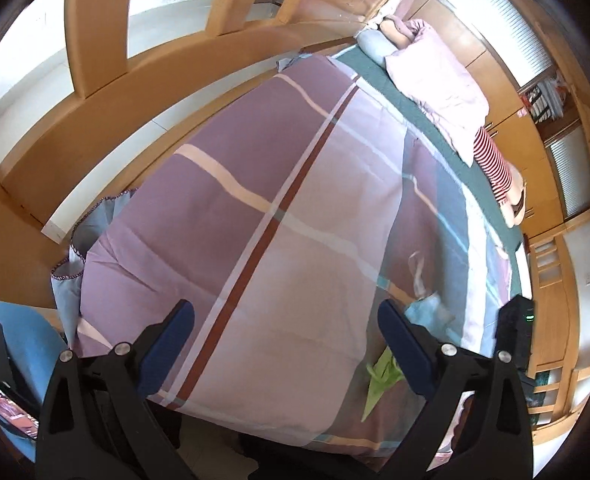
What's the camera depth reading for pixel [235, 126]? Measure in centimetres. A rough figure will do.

About 22cm.

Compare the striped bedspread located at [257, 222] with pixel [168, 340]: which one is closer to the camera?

Pixel [168, 340].

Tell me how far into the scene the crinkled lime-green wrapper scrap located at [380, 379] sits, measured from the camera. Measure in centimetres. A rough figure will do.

About 21cm.

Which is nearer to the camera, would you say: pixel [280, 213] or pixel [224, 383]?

Pixel [224, 383].

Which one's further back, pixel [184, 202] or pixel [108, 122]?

Pixel [184, 202].

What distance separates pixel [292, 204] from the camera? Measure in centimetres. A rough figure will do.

About 24cm.

